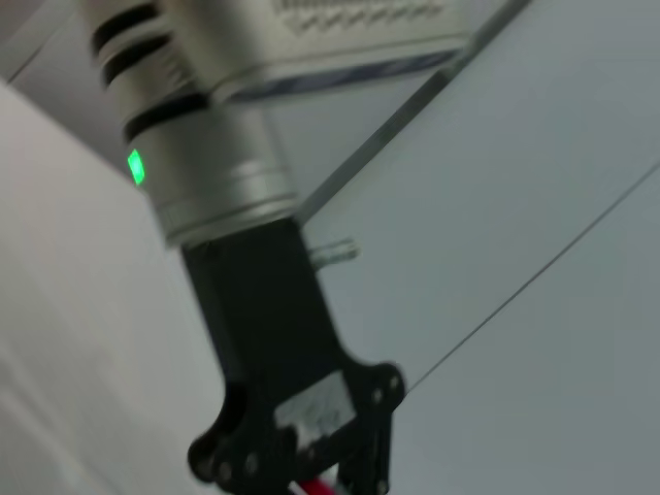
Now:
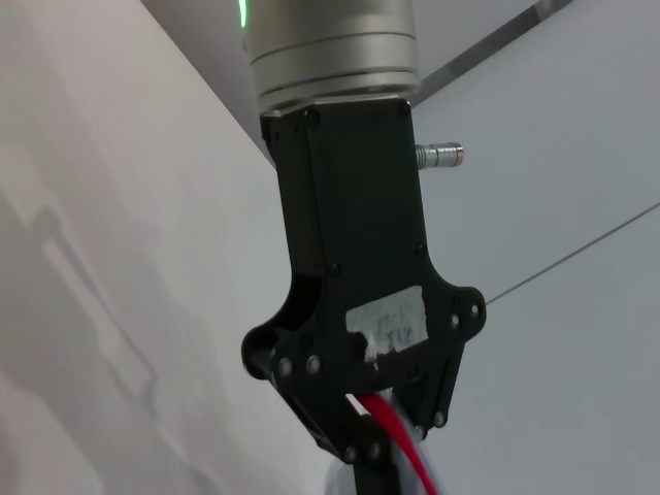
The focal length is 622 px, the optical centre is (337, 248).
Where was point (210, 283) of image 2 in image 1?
[172, 396]
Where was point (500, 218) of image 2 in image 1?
[445, 273]
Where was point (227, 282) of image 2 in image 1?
[189, 391]
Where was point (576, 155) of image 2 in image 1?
[502, 202]
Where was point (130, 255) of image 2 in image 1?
[86, 388]
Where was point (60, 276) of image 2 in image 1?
[18, 426]
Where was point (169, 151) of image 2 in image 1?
[115, 276]
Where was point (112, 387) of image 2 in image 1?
out of view
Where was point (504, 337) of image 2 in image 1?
[471, 387]
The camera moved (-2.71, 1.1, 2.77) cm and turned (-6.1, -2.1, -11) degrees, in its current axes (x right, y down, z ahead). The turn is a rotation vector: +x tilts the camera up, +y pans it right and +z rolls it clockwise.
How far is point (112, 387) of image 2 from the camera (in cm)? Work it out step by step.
In image 1: out of view, so can't triangulate
Estimated depth ≈ 30.6 cm
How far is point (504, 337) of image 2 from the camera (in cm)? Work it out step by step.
In image 1: (471, 387)
Lens distortion: small
Corrected for the turn = (471, 387) rotated by (6.1, 2.1, 11) degrees = (470, 345)
Shift in x = 470 - 504 = -34 px
Pixels from centre = 470 - 337 = 133 px
Depth = (focal length * move right - pixels from centre * move ahead) / shift = (622 * (-2.71) - 133 * 2.77) / (-34) = (-1685.62 - 368.41) / (-34) = -2054.03 / (-34) = 60.4 cm
